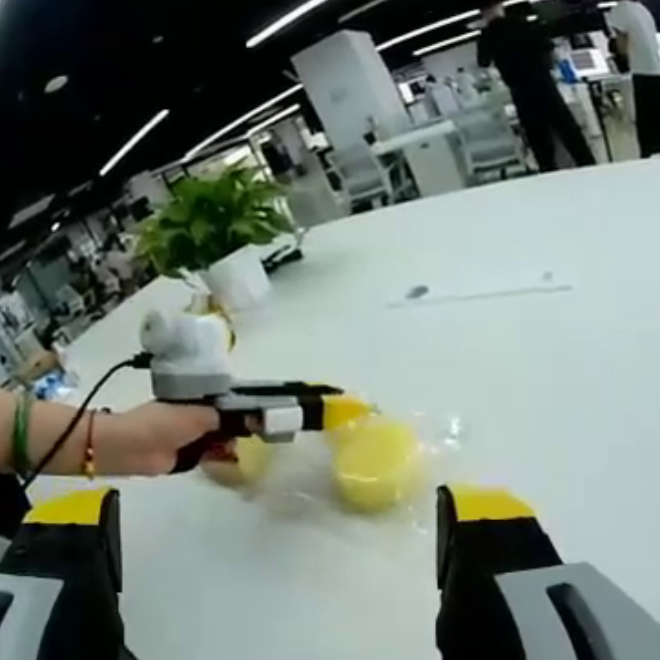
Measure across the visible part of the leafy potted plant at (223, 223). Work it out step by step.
Actual size: about 26.6 cm
Opposite edges: (198, 272), (251, 170)
Apparent size = sqrt((251 - 198)^2 + (272 - 170)^2) = 115 px
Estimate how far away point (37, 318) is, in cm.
509.7
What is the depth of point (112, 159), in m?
5.051
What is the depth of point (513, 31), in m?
1.639
